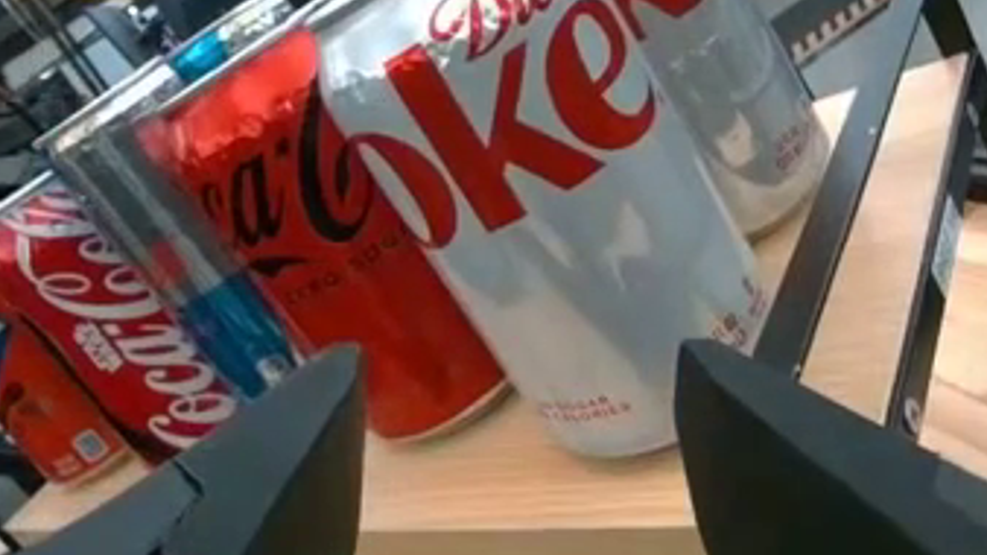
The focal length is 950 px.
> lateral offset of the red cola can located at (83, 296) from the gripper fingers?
left: 0.143 metres
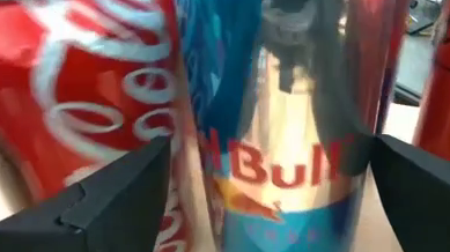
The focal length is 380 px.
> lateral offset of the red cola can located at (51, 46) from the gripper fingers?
left: 0.055 metres
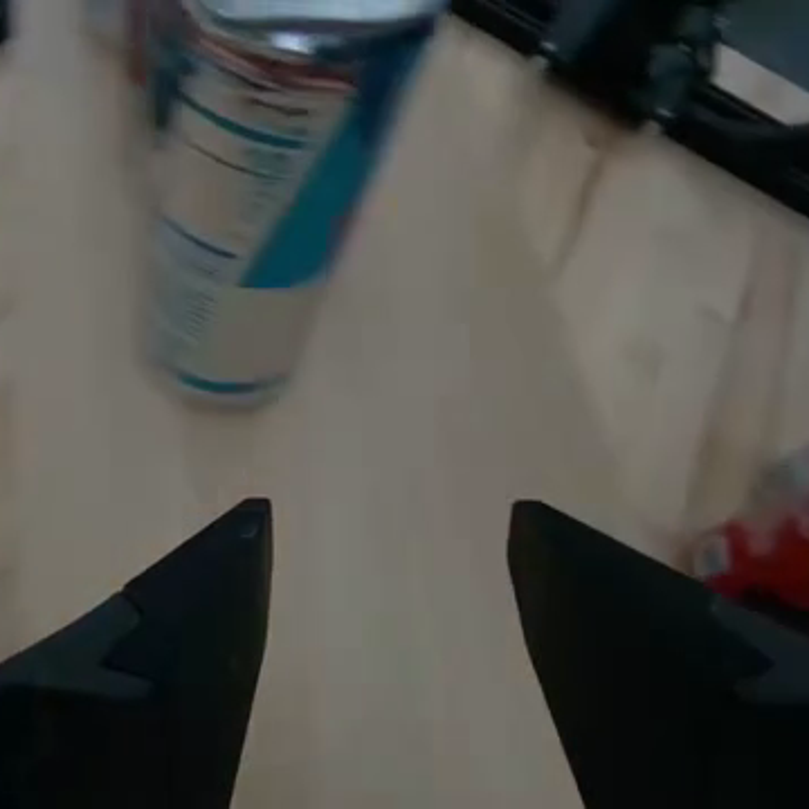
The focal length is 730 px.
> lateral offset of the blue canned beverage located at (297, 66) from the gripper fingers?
left: 0.019 metres
